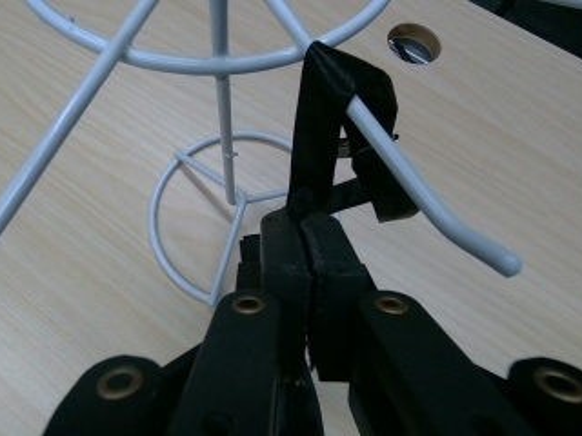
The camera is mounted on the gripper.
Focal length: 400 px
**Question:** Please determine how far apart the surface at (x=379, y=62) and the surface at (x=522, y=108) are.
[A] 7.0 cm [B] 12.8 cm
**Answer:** [B]

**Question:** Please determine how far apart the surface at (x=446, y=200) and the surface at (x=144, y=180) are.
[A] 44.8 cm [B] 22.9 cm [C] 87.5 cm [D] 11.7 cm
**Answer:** [B]

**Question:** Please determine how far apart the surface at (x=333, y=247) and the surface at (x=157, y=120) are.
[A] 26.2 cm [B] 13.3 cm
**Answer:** [A]

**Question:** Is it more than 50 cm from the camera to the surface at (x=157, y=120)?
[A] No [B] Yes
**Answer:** [A]

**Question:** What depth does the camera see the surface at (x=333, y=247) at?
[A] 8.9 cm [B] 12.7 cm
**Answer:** [A]

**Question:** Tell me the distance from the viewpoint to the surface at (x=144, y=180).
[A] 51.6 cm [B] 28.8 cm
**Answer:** [B]

